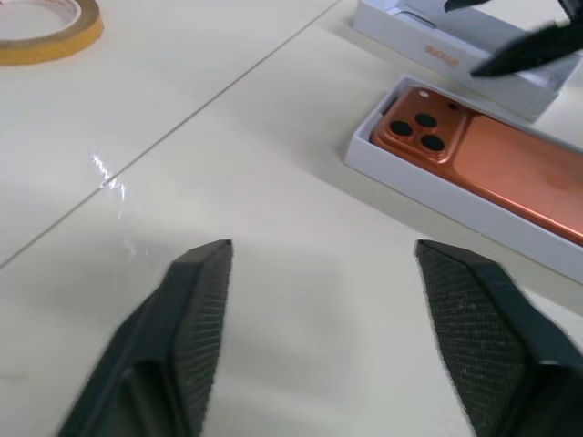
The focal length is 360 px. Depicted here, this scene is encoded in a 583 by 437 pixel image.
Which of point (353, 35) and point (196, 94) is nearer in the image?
point (196, 94)

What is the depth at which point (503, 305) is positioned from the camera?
65 mm

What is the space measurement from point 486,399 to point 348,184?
0.500 feet

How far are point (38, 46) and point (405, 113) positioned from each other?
248mm

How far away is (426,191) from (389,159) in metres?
0.028

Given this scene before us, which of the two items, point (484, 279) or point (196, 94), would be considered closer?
point (484, 279)

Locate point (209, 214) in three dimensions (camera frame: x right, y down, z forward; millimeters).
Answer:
(-41, -3, 181)

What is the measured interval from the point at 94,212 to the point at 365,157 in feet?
0.478

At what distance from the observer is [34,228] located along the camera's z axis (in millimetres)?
164

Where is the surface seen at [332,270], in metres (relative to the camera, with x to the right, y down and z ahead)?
(0.019, 0.024, 0.167)

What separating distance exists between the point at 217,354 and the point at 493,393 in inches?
2.23

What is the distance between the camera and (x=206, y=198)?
186mm

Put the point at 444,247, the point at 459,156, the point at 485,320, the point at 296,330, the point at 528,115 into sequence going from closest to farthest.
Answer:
the point at 485,320 → the point at 444,247 → the point at 296,330 → the point at 459,156 → the point at 528,115

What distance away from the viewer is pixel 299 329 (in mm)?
140

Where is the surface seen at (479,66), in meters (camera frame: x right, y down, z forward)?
(0.141, -0.115, 0.265)

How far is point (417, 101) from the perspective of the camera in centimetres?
22.2

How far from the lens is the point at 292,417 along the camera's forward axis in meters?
0.113

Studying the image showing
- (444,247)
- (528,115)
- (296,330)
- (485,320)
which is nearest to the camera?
(485,320)

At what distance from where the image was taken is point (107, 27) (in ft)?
0.924

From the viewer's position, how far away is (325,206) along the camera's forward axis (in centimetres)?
19.6

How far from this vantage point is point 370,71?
0.292 meters

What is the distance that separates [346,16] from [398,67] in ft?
0.306

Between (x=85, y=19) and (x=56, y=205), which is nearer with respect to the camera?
(x=56, y=205)
